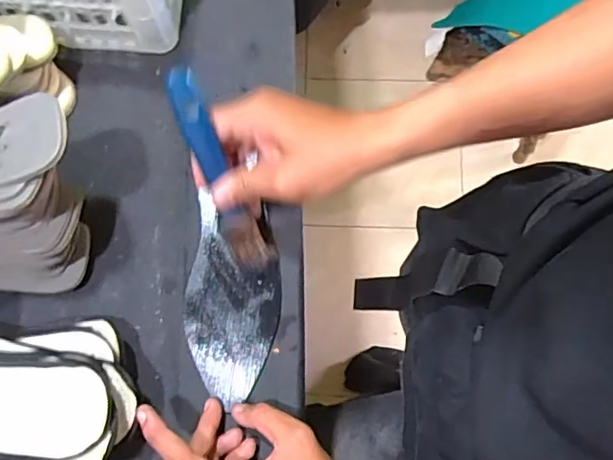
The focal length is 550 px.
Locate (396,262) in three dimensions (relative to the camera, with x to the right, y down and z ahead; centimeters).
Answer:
(20.3, 7.4, 124.4)

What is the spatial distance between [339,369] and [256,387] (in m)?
0.839

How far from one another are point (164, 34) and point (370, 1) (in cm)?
113.7

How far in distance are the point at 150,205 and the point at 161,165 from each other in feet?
0.123

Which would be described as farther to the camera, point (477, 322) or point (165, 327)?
point (165, 327)

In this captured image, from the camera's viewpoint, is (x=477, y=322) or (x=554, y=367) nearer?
(x=554, y=367)

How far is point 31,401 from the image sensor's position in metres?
0.358

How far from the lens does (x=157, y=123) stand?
48.7 cm

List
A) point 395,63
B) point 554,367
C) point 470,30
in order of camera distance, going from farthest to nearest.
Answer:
1. point 395,63
2. point 470,30
3. point 554,367

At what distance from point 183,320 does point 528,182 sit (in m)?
0.291

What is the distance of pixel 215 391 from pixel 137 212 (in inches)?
6.34

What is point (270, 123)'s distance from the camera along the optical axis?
0.373m

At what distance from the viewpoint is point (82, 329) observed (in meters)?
0.401

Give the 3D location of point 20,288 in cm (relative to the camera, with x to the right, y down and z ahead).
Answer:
(-22.7, 4.7, 43.7)

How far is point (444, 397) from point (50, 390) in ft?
0.895

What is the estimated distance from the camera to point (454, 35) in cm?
118.5

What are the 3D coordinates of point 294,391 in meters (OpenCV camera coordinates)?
(-0.010, 0.126, 0.432)

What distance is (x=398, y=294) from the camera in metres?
0.573

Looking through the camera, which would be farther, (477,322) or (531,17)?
(531,17)

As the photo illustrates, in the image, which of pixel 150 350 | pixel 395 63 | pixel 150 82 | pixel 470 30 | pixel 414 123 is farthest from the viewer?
pixel 395 63

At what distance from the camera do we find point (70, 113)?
0.480 m

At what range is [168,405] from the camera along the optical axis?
17.00 inches

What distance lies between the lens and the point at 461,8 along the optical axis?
1181 mm
